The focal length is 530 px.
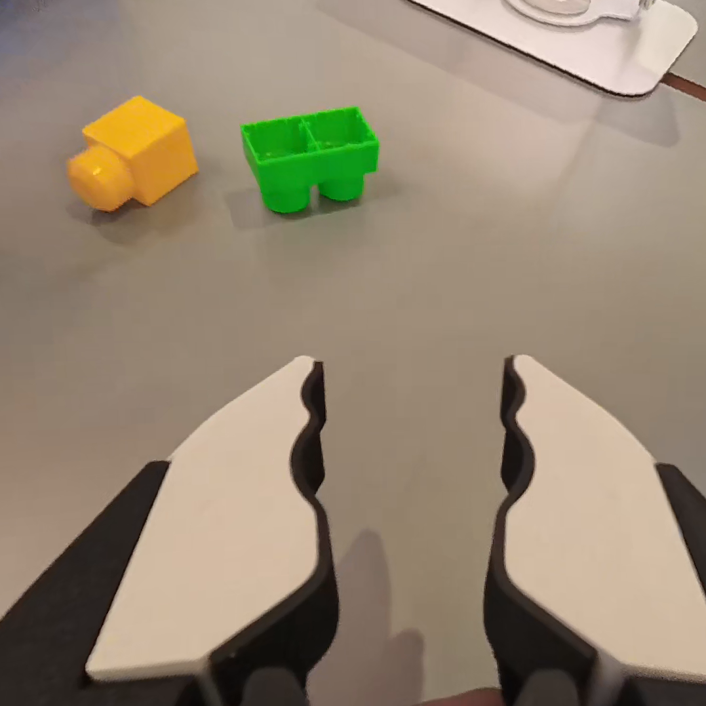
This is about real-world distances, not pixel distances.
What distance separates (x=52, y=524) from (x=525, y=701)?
0.673 ft

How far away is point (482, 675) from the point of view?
0.175 meters

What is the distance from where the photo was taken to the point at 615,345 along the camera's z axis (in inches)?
10.23

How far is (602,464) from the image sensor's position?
0.279 ft

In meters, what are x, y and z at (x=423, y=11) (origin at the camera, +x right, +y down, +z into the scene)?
(0.061, -0.267, 0.444)

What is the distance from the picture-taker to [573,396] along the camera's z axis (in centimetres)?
10.4

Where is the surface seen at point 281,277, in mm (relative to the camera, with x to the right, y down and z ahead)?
(-34, -36, 281)

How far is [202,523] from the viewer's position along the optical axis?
81 mm

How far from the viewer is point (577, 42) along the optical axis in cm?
42.1

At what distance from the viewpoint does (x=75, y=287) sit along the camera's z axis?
10.81 inches

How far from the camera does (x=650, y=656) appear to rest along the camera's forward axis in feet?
0.181

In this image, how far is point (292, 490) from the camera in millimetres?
85

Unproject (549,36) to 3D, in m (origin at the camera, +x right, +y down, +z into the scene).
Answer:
(0.158, -0.245, 0.425)
